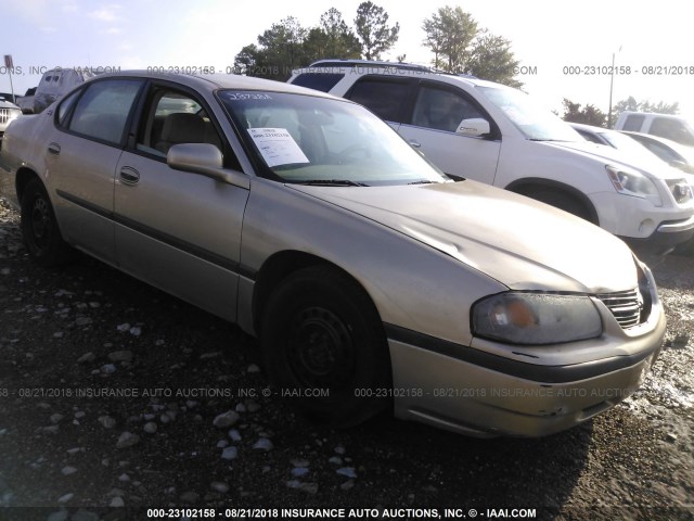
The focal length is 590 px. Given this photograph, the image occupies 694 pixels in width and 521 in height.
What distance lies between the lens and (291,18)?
51.3 metres

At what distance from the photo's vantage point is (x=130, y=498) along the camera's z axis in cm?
218

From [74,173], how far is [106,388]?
172 centimetres

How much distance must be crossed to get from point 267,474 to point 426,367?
775mm

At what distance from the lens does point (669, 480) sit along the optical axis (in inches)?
102

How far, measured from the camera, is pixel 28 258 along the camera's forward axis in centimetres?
476

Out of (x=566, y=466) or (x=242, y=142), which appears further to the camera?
(x=242, y=142)

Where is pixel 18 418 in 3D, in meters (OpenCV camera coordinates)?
(-1.45, 0.70, 2.62)

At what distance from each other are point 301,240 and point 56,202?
241cm

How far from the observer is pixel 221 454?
2.49 meters

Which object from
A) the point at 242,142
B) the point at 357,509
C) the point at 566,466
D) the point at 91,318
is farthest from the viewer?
the point at 91,318

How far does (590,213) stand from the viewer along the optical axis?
5.41 m

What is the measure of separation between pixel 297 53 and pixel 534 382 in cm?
4759

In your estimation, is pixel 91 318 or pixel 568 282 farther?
pixel 91 318

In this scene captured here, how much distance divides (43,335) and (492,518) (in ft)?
8.73

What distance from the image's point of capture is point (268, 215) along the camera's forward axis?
2807 mm

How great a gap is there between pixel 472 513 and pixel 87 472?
4.88ft

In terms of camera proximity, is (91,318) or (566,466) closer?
(566,466)

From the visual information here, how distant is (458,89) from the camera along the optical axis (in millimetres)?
6133

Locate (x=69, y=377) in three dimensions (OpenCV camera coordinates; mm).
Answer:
(-1408, 592, 3016)

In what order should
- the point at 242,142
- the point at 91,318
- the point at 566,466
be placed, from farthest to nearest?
1. the point at 91,318
2. the point at 242,142
3. the point at 566,466

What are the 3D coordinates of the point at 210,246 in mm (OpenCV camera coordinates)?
(-699, -70, 3047)

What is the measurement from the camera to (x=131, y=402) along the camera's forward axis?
2.82 metres
